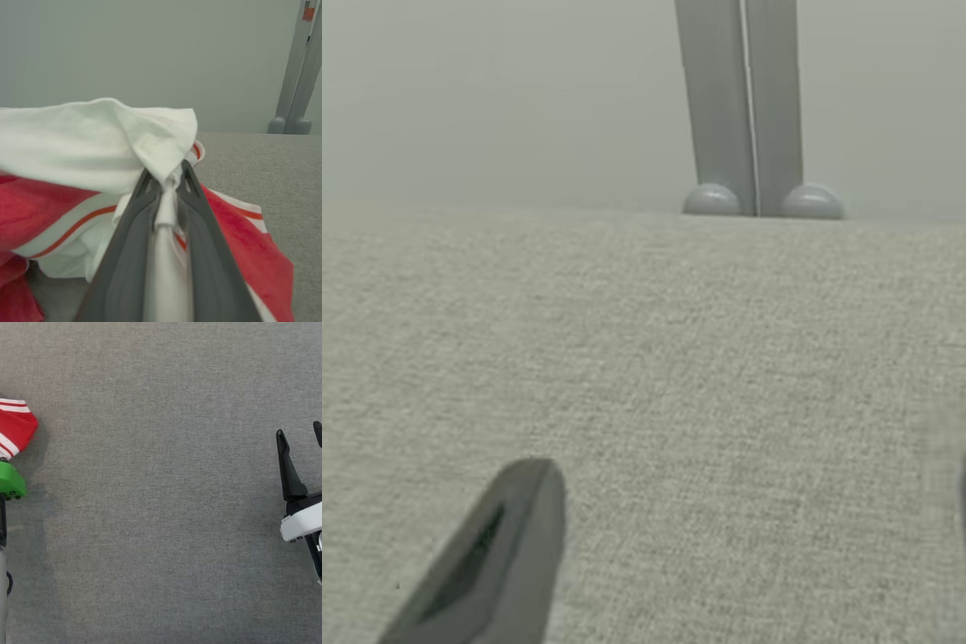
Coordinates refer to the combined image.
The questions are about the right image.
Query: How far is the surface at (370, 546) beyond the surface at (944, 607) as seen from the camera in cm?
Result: 3.4 cm
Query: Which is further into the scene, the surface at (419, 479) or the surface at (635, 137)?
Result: the surface at (635, 137)
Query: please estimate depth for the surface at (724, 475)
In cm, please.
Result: 21.1 cm
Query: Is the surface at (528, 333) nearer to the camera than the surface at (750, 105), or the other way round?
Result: the surface at (528, 333)
